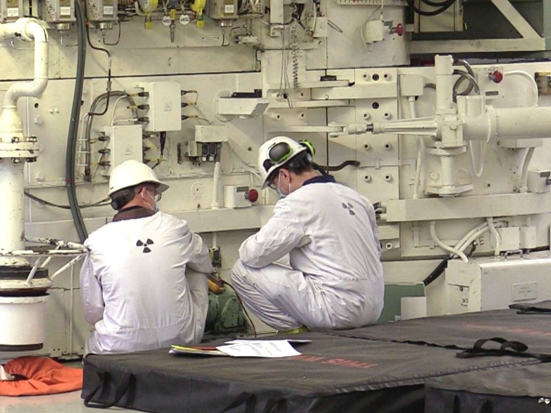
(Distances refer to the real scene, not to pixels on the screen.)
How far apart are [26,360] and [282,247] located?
1490 mm

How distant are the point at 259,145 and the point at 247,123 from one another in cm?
16

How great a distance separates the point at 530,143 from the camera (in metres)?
8.30

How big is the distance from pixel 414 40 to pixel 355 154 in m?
1.72

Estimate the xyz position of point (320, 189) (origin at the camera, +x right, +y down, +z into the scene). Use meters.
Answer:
(0.23, -0.09, 6.54)

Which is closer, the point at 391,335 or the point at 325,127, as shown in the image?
the point at 391,335

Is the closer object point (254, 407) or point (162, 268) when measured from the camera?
point (254, 407)

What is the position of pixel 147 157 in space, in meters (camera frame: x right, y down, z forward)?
(-0.75, -0.29, 7.43)

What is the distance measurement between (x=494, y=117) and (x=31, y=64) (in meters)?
2.80

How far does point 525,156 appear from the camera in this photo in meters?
8.34

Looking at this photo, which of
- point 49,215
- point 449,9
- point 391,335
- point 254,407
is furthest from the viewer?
point 449,9

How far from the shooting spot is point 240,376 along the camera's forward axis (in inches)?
195

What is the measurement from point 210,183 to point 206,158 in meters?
0.18

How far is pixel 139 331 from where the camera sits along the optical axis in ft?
20.4

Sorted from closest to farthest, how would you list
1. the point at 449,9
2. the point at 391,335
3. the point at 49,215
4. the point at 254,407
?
the point at 254,407 < the point at 391,335 < the point at 49,215 < the point at 449,9

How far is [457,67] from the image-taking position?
801 centimetres

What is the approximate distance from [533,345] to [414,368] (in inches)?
30.6

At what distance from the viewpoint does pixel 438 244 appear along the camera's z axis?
8124 millimetres

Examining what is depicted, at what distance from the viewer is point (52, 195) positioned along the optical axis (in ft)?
23.7

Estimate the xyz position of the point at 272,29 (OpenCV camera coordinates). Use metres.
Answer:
(-0.02, -1.07, 7.71)

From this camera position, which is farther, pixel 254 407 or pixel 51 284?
pixel 51 284

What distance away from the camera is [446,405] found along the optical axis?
15.0ft

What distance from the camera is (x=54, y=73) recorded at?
7.19 metres
